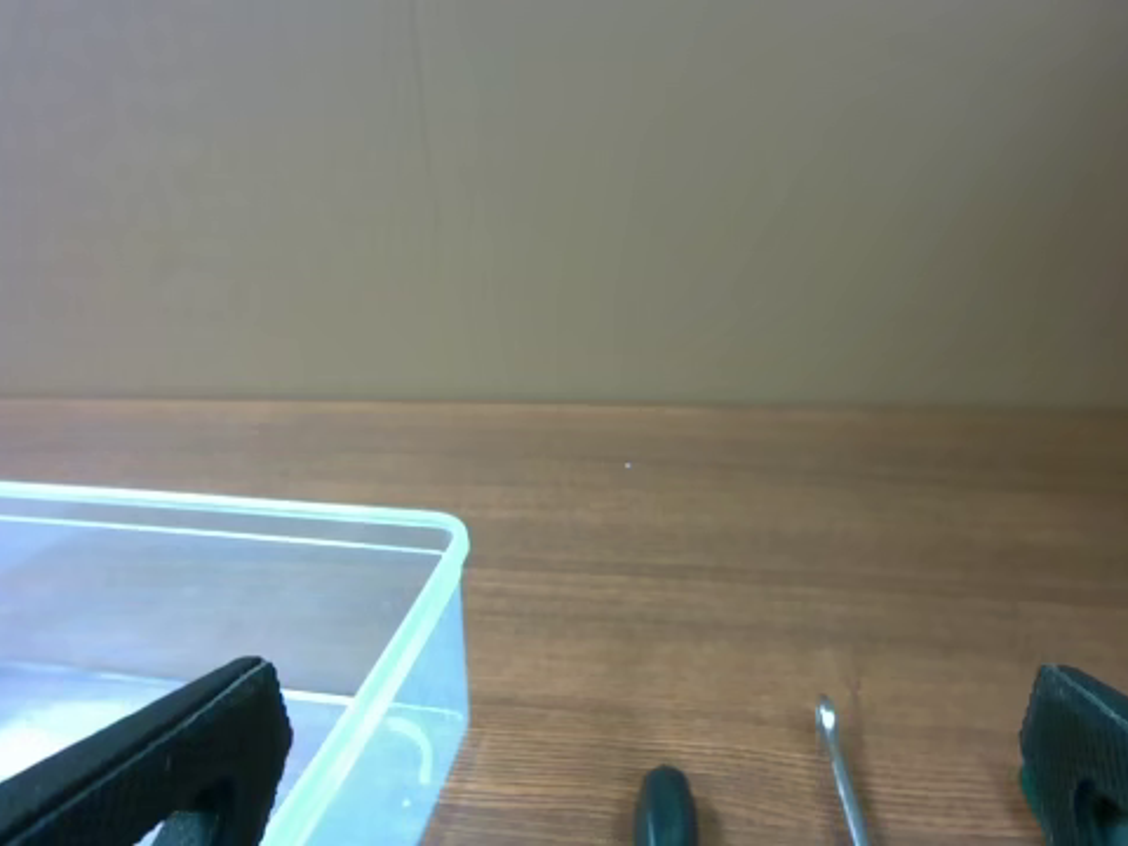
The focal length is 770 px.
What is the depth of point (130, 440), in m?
0.598
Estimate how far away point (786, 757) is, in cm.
31.4
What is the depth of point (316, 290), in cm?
62.5
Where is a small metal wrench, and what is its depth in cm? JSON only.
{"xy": [851, 811], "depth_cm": 29.1}
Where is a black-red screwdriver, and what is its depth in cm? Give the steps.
Location: (666, 807)
Endpoints: (635, 806), (694, 806)
Span in pixels = 694 − 635 = 59 px
Real span ≈ 2.2 cm
Depth = focal length × real span / span in pixels = 770 × 2.2 / 59 = 28.7 cm
